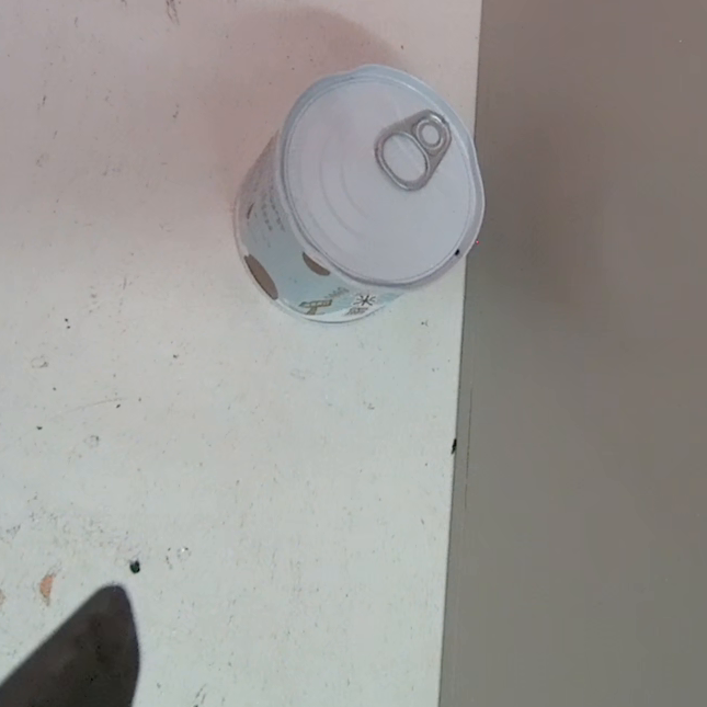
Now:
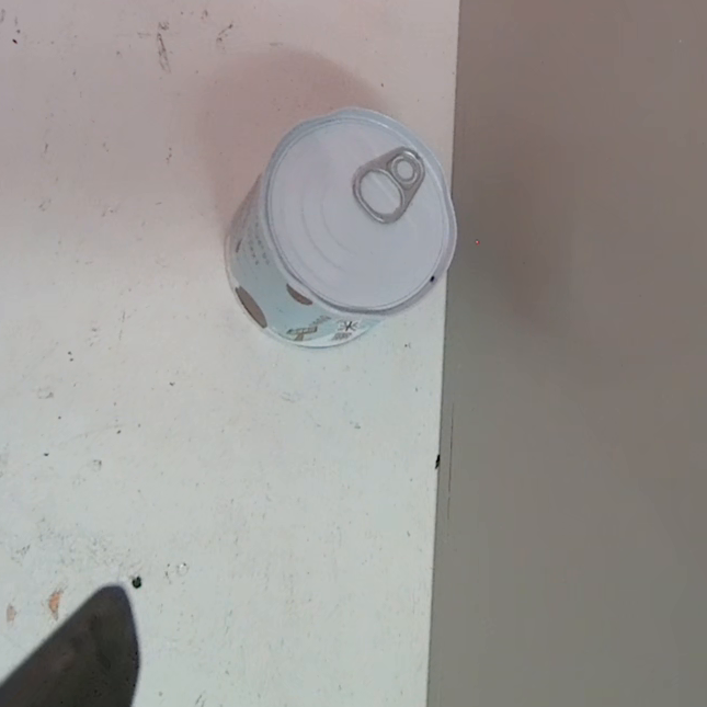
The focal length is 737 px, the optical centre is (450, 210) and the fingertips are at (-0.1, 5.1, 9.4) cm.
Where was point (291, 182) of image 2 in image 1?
[309, 143]
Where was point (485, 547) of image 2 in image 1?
[505, 539]
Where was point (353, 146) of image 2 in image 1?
[376, 106]
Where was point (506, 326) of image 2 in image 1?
[528, 307]
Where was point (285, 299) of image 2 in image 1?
[300, 269]
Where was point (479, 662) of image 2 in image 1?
[498, 660]
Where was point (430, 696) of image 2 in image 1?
[442, 692]
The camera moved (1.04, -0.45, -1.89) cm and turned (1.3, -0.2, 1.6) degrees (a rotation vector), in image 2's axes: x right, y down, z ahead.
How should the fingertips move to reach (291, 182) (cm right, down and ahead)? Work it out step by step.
Same point in image 1: (309, 143)
Lens distortion: small
Corrected for the turn = (309, 143) rotated by (-1.3, 0.2, -1.6) degrees = (310, 164)
Disparity in x = 310 - 291 = 19 px
Pixels from centre = 310 - 450 = -140 px
Depth = (focal length * move right - pixels from centre * move ahead) / disparity = (737 * 1.04 - (-140) * (-1.89)) / 19 = (766.48 - 264.6) / 19 = 501.88 / 19 = 26.4 cm
Right of the camera = (x - centre x) * depth / focal length = (291 - 450) * 26.4 / 737 = -5.7 cm
Down from the camera = (y - centre y) * depth / focal length = (182 - 210) * 26.4 / 737 = -1.0 cm
Offset = (right, down, depth) - fingertips = (-5.7, -1.0, 26.4) - (-0.1, 5.1, 9.4) = (-5.6, -6.1, 17.0) cm
Would the fingertips close on that exact spot? no
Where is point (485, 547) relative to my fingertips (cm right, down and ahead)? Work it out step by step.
Same point in image 1: (505, 539)
Lens distortion: small
Corrected for the turn = (505, 539) rotated by (-1.3, 0.2, -1.6) degrees = (518, 558)
Disparity in x = 518 - 485 = 33 px
Pixels from centre = 518 - 450 = 68 px
Depth = (focal length * move right - pixels from centre * move ahead) / disparity = (737 * 1.04 - 68 * (-1.89)) / 33 = (766.48 - (-128.52)) / 33 = 895 / 33 = 27.1 cm
Right of the camera: about 1.3 cm
Down from the camera: about 11.6 cm
Offset = (right, down, depth) - fingertips = (1.3, 11.6, 27.1) - (-0.1, 5.1, 9.4) = (1.4, 6.5, 17.7) cm
Would the fingertips close on that exact spot? no
